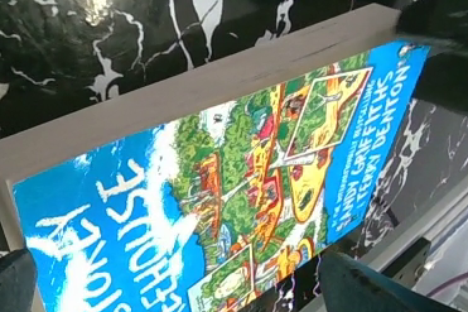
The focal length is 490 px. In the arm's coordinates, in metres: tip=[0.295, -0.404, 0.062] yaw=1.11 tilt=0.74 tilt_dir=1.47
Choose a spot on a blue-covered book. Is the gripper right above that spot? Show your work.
Blue-covered book: pixel (165, 225)
Going straight down, the gripper lands at: (133, 216)
Gap right in the picture ~ 0.014 m
Gap up in the picture ~ -0.011 m
Picture right, in the arm's axes = (cos(yaw), sin(yaw)) = (cos(1.11), sin(1.11)) = (0.445, 0.896)
Picture up, in the arm's axes = (-sin(yaw), cos(yaw)) = (-0.896, 0.445)
Move = gap right * picture right + gap up * picture up = 0.014 * (0.445, 0.896) + (-0.011) * (-0.896, 0.445) = (0.016, 0.008) m
New position = tip + move = (0.295, -0.404) + (0.016, 0.008) = (0.311, -0.396) m
Length of the move = sqrt(0.016**2 + 0.008**2) = 0.018 m
Lined up (within 0.02 m)? 0.018 < 0.02, so yes
